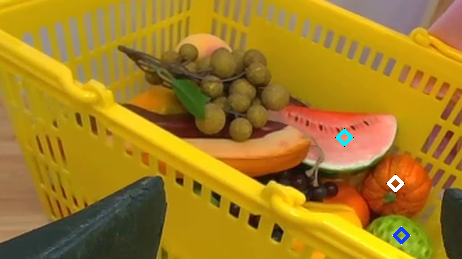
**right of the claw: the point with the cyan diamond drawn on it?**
Yes.

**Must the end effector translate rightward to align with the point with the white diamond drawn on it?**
Yes.

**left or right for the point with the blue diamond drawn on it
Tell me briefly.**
Confirmed: right.

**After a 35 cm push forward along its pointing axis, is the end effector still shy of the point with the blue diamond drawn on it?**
No.

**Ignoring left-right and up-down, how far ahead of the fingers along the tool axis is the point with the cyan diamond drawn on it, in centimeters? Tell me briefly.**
I'd say 25.2 cm.

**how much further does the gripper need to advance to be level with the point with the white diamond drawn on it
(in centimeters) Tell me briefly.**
Around 22.0 cm to go.

